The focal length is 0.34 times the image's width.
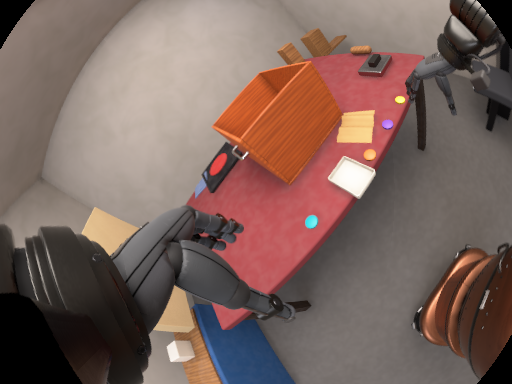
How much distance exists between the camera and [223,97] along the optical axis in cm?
196.5

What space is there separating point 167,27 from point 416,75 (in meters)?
2.380

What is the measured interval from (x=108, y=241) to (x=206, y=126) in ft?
5.756

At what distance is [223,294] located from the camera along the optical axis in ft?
0.244

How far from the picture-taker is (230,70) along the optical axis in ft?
5.985

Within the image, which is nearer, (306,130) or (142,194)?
(306,130)

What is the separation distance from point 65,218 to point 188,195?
178.6 cm

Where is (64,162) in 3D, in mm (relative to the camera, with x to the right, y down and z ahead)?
(-2460, -379, 1273)

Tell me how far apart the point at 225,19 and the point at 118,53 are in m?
1.350

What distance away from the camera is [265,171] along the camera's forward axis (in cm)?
81.9

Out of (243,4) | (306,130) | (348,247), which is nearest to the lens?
(306,130)

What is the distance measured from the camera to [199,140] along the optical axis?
209.4 centimetres

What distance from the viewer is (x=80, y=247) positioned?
1.16 inches

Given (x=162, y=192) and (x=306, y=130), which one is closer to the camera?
(x=306, y=130)

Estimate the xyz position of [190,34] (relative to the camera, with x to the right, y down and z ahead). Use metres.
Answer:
(-0.768, -1.848, 1.382)

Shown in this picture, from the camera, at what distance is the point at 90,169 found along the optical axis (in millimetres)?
1528

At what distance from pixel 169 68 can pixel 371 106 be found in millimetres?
2045

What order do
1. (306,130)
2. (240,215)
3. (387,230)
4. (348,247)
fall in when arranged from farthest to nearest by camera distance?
(348,247) > (387,230) > (240,215) > (306,130)

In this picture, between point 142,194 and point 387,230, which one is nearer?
point 387,230

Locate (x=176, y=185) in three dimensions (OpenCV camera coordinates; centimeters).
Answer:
(-107.2, -8.8, 221.6)

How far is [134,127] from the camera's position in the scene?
163.5cm

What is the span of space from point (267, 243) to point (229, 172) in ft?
1.846

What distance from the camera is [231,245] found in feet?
2.446
